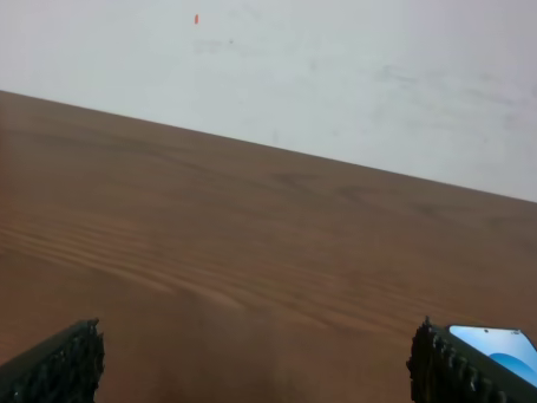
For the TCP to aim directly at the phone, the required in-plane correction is 0.21 m right and 0.18 m down.
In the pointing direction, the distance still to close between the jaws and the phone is 0.17 m.
